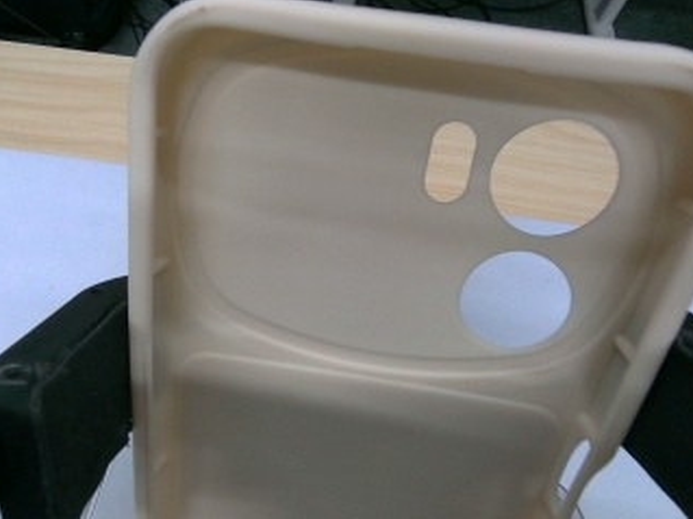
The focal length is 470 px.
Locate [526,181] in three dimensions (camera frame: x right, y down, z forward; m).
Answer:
(0.092, -0.040, 0.249)

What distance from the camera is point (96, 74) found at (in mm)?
247

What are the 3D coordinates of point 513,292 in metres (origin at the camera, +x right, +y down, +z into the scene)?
(0.071, 0.014, 0.206)

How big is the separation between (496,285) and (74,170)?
0.196m

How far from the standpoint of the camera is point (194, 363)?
82 mm

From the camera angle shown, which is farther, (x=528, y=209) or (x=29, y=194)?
(x=528, y=209)

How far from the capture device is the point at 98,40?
3.546 feet

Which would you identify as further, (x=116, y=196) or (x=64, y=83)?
(x=64, y=83)

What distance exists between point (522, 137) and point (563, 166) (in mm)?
26

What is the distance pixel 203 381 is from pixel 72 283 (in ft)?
0.435

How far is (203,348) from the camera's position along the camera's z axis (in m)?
0.081

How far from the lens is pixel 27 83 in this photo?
0.237m

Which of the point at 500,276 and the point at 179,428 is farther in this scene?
the point at 500,276

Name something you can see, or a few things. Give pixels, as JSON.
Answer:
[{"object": "cream phone case", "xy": [418, 281]}]

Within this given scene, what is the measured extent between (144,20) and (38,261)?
1.205 metres

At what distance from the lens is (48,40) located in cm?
104.2

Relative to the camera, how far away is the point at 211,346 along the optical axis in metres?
0.081

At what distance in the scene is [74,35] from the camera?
1055 millimetres
